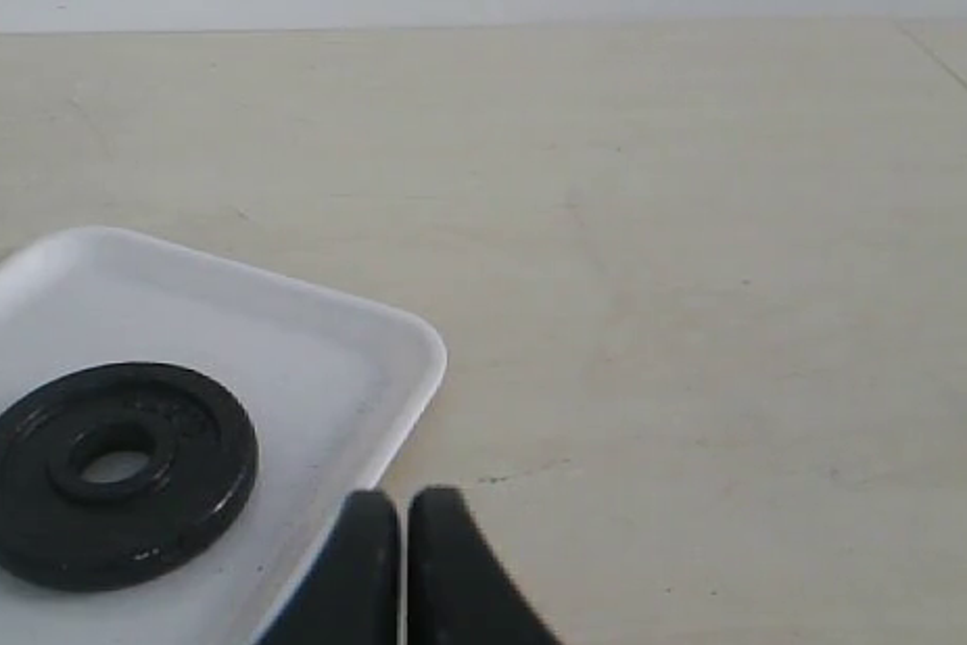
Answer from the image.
Q: Is the tray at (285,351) within 4 centimetres of the gripper's line of approach?
A: No
Q: Determine how far the end effector tips are from the black plate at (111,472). Answer in a sentence.
A: Distance from the claw tips to the black plate is estimated at 25.7 centimetres.
Q: What's the remaining forward stroke to the tray? Answer in a sentence.
A: The approach depth from the fingertips to the tray is about 27.1 centimetres.
